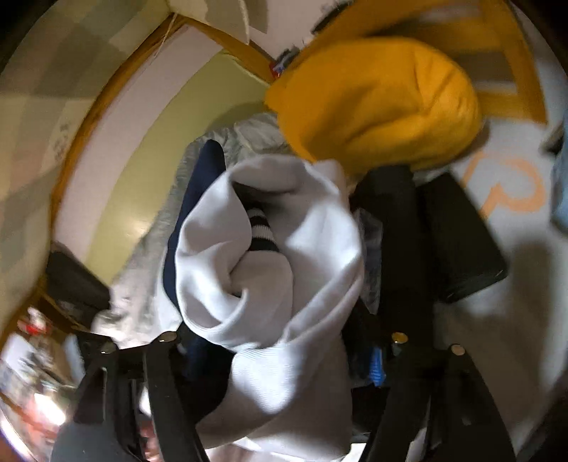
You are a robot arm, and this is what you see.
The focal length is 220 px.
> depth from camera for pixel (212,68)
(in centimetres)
Approx. 75.4cm
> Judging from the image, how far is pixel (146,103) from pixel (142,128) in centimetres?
Approx. 12.8cm
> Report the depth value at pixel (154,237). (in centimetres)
Approx. 70.1cm
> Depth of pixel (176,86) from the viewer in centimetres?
Approx. 75.2cm
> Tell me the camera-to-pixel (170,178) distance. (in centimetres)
Approx. 91.5cm
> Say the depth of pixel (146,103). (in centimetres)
Approx. 74.5cm
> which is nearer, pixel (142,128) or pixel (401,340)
Pixel (401,340)
